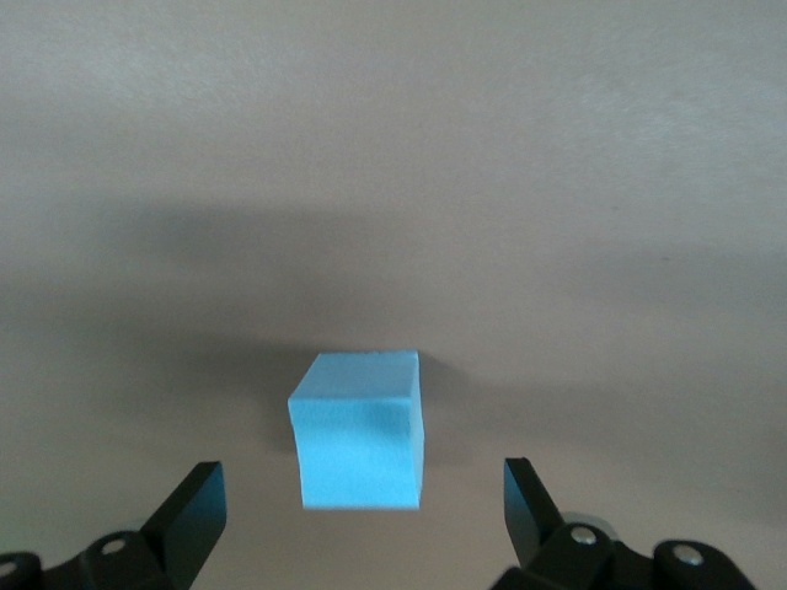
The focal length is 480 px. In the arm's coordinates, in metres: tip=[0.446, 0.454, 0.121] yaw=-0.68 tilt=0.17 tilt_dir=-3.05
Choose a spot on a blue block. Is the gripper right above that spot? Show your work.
Blue block: pixel (357, 418)
Where the gripper would land: (384, 405)
Error right in the picture ≈ -0.012 m
Error up in the picture ≈ -0.006 m
Picture right, in the arm's axes = (cos(yaw), sin(yaw)) = (cos(-0.68), sin(-0.68)) = (0.778, -0.629)
Picture up, in the arm's axes = (-sin(yaw), cos(yaw)) = (0.629, 0.778)
Move = error right × picture right + error up × picture up = -0.012 × (0.778, -0.629) + (-0.006) × (0.629, 0.778) = (-0.013, 0.003) m
New position = tip + move = (0.446, 0.454) + (-0.013, 0.003) = (0.433, 0.457) m
Length of the move = √((-0.013)² + 0.003²) = 0.013 m
Lined up (within 0.02 m)? 0.013 < 0.02, so yes
